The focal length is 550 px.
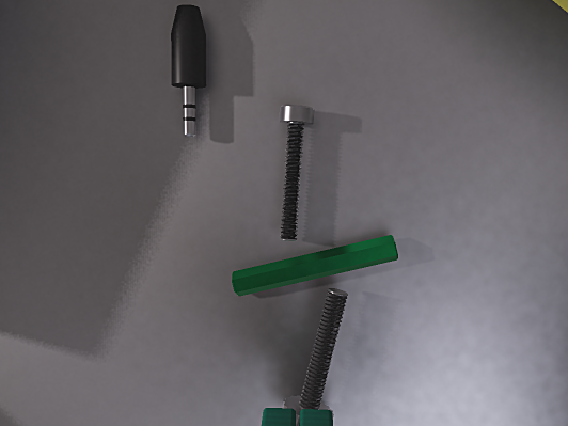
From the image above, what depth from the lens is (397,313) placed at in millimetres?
157

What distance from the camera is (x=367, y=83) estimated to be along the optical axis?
0.504 feet

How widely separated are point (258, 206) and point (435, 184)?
0.164 feet

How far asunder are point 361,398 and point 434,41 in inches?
4.06

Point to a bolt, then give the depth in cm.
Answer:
(320, 357), 15.0 cm

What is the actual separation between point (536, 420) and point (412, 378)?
0.120 feet

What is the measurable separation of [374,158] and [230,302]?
5.9cm

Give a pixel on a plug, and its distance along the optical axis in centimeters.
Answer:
[188, 60], 14.8 centimeters

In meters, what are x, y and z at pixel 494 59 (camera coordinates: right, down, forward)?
(0.058, -0.042, 0.150)

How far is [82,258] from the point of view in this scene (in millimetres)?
164

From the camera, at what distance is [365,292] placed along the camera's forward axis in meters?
0.157

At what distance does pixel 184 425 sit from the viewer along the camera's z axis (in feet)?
0.540

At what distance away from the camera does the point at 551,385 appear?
0.505 ft

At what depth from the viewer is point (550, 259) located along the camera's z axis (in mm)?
152

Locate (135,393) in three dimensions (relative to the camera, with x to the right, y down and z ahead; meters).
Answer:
(-0.044, 0.053, 0.165)

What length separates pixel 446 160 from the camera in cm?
15.3
